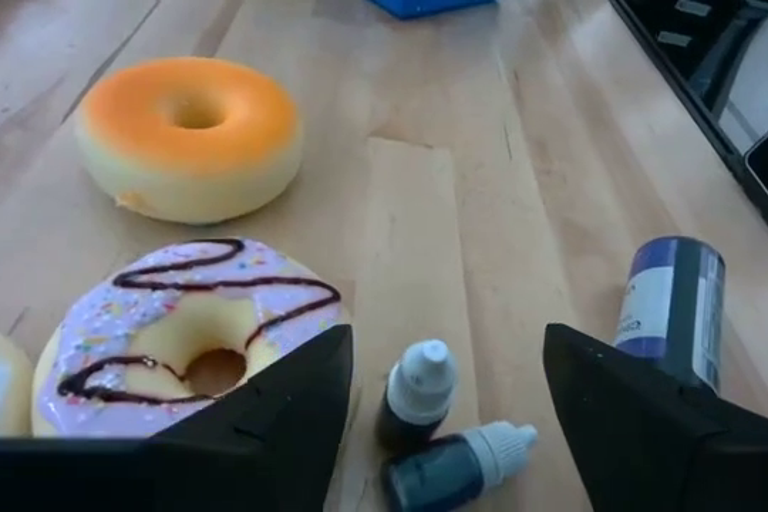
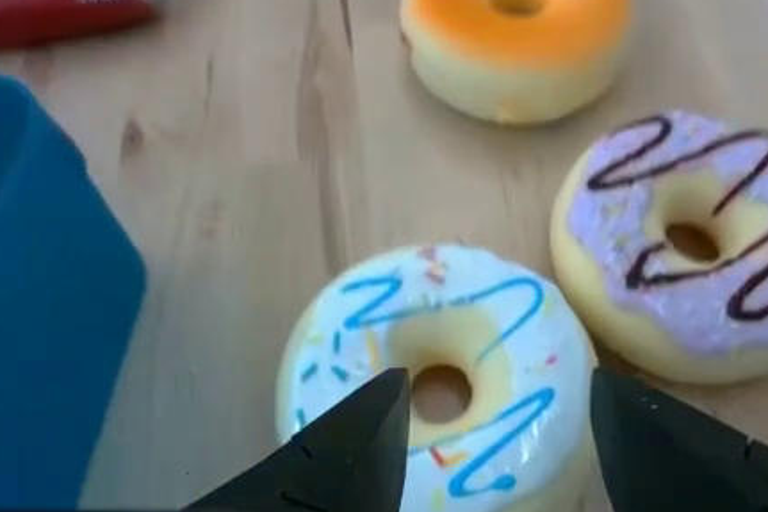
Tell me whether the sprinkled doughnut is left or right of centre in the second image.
right
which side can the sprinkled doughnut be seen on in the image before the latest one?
left
